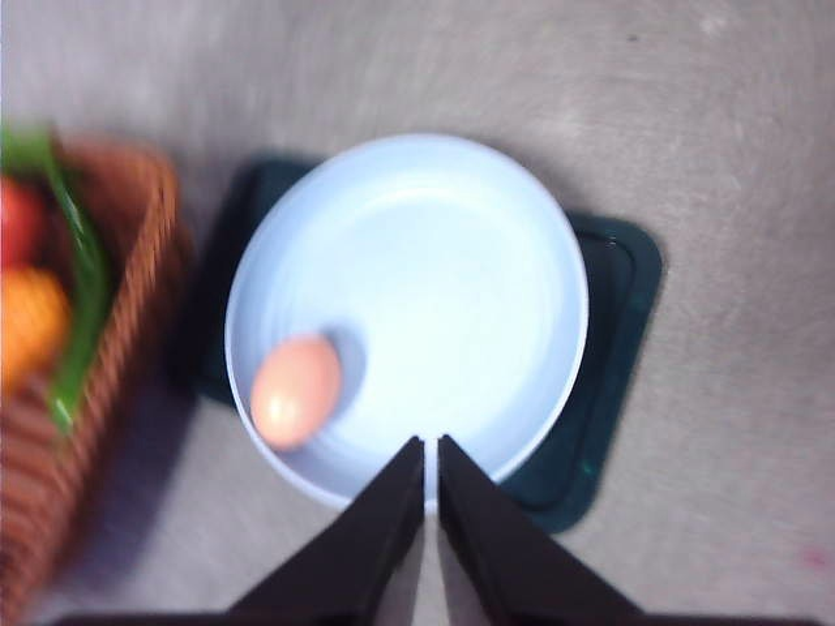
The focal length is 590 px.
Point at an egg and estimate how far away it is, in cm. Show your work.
Location: (296, 385)
Opposite edges: (257, 428), (334, 350)
Apparent span = sqrt((334 - 257)^2 + (428 - 350)^2) = 110 px
Physical span: about 5.5 cm
Distance = focal length * physical span / apparent span = 590 * 5.5 / 110 = 29.5 cm
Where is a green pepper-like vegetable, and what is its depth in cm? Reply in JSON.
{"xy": [28, 155], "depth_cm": 36.1}
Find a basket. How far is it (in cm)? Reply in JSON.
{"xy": [128, 183], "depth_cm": 36.1}
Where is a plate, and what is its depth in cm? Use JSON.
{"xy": [419, 251], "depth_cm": 33.1}
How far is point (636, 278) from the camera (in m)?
0.295
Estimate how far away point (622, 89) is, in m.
0.327
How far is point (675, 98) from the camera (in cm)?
31.7
